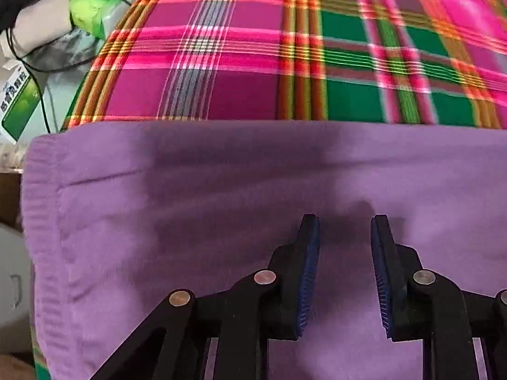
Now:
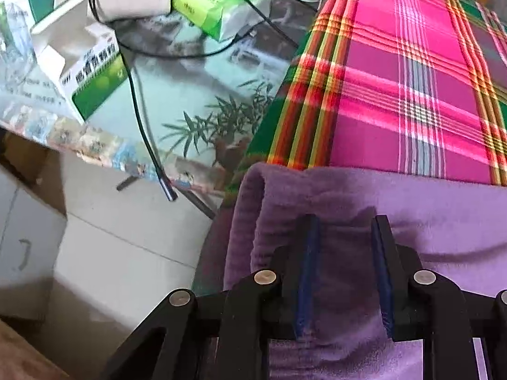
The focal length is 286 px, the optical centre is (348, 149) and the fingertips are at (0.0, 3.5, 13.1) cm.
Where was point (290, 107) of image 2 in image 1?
[91, 76]
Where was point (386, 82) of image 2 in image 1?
[175, 28]
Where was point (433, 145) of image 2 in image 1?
[204, 70]
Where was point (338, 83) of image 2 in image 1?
[131, 43]
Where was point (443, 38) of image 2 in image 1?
out of view
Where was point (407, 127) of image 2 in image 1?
[180, 61]
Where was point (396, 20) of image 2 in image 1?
out of view
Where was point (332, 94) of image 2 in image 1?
[124, 54]
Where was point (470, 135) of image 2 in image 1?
[260, 50]
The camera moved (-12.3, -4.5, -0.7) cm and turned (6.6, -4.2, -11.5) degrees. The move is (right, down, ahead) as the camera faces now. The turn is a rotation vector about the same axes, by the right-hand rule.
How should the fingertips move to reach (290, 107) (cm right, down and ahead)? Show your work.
In image 1: (91, 76)
Lens distortion: too large to triangulate
Estimated depth ≈ 15.8 cm
Right of the camera = (x - centre x) * depth / focal length = (290 - 348) * 15.8 / 286 = -3.2 cm
Down from the camera = (y - centre y) * depth / focal length = (107 - 149) * 15.8 / 286 = -2.3 cm
Offset = (right, down, depth) - fingertips = (-3.2, -2.3, 15.8) - (0.0, 3.5, 13.1) = (-3.2, -5.8, 2.7) cm
Between the fingers? no
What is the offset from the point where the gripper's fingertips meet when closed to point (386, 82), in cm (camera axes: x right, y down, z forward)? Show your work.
In image 1: (175, 28)
Lens distortion: too large to triangulate
Estimated depth ≈ 19.4 cm
Right of the camera = (x - centre x) * depth / focal length = (386 - 348) * 19.4 / 286 = 2.6 cm
Down from the camera = (y - centre y) * depth / focal length = (82 - 149) * 19.4 / 286 = -4.5 cm
Offset = (right, down, depth) - fingertips = (2.6, -4.5, 19.4) - (0.0, 3.5, 13.1) = (2.6, -8.0, 6.3) cm
Between the fingers? no
